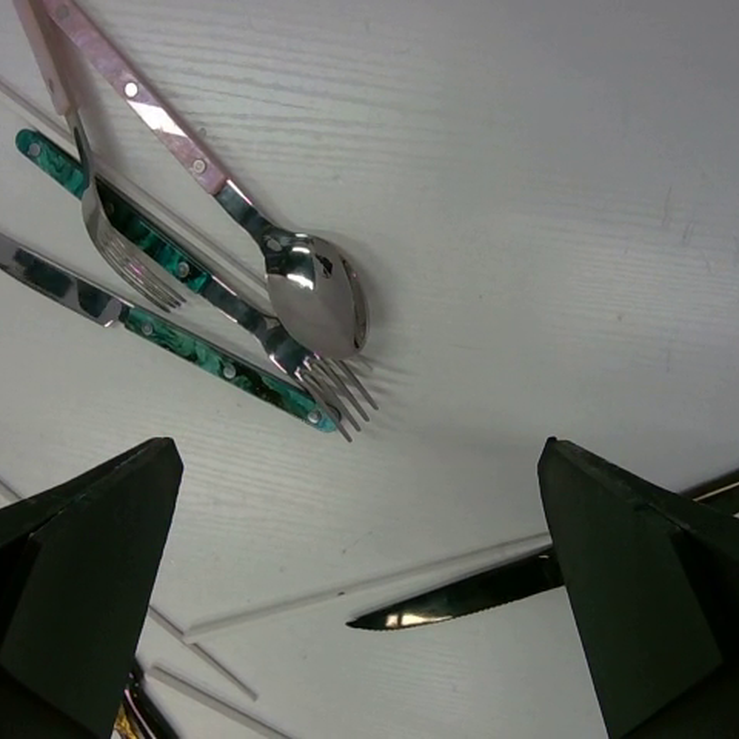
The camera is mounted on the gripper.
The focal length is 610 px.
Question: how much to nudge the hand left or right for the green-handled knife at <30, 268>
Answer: Left by 6.4 inches.

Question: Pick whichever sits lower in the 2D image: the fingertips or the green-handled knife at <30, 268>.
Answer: The fingertips.

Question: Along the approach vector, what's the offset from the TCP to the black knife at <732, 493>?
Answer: 1.9 inches.

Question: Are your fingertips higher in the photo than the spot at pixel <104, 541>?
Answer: Yes.

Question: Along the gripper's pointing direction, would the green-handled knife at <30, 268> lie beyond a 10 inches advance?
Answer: No.

